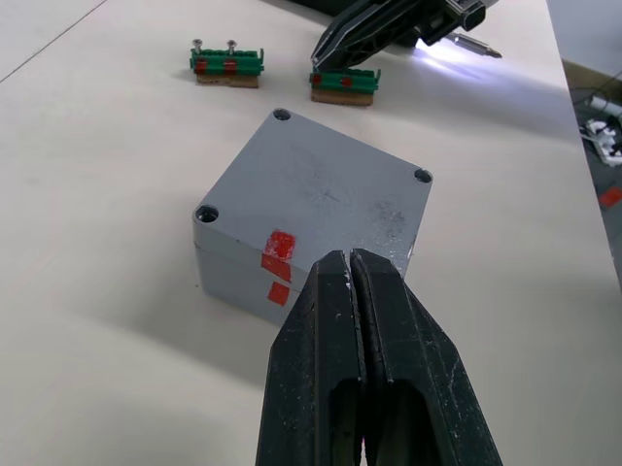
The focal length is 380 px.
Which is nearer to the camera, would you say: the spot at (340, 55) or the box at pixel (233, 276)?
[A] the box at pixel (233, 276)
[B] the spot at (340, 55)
A
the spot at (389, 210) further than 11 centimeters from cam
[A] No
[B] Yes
B
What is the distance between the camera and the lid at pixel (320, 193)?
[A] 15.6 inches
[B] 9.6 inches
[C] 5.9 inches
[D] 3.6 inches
C
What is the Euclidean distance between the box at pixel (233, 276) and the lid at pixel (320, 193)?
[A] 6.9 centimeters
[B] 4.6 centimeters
B
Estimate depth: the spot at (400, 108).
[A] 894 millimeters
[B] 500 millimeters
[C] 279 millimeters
C
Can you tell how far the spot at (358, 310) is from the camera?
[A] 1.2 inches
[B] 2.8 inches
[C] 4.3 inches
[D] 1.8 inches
B
